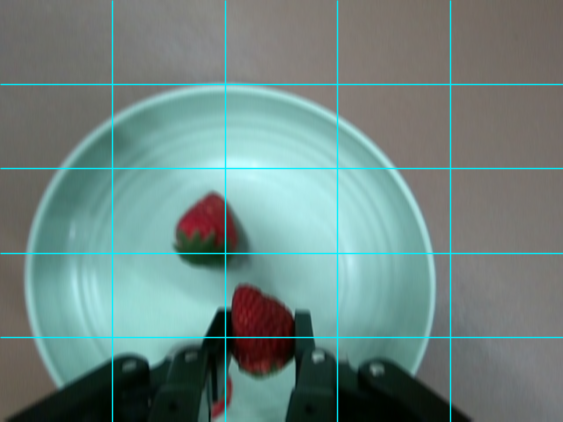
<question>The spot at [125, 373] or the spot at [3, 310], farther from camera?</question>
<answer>the spot at [3, 310]</answer>
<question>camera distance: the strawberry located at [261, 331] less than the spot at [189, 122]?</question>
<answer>yes</answer>
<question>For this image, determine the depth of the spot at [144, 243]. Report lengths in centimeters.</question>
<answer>18.5 cm</answer>
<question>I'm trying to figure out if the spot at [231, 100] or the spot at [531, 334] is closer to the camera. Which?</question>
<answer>the spot at [231, 100]</answer>
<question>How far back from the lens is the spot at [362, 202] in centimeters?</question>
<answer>17.6 cm</answer>
